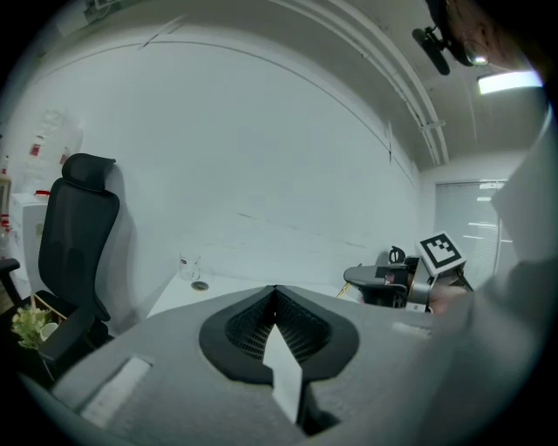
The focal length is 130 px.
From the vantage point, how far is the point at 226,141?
550 millimetres

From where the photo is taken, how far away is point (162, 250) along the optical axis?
1.535 feet

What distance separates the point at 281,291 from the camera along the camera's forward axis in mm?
95

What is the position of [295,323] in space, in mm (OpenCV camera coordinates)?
(11, 70, 76)

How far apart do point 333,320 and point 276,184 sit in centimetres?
64.5

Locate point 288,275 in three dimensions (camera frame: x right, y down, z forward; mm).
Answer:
(52, 304, 696)

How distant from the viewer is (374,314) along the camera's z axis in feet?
0.18

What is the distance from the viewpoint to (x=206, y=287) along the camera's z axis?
1.421 ft

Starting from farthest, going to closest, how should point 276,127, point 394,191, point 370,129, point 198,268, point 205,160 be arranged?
1. point 394,191
2. point 370,129
3. point 276,127
4. point 205,160
5. point 198,268

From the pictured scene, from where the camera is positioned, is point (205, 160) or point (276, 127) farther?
point (276, 127)

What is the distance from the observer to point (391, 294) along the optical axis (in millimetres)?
150

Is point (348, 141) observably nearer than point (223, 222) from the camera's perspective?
No

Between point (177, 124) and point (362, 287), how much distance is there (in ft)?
2.94

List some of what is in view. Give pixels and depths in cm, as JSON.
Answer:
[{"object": "cup", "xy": [187, 265], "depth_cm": 42.5}]

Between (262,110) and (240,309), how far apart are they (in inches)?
33.92

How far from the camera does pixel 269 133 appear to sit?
626mm

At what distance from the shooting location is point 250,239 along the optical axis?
0.61 m

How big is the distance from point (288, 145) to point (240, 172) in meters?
0.31
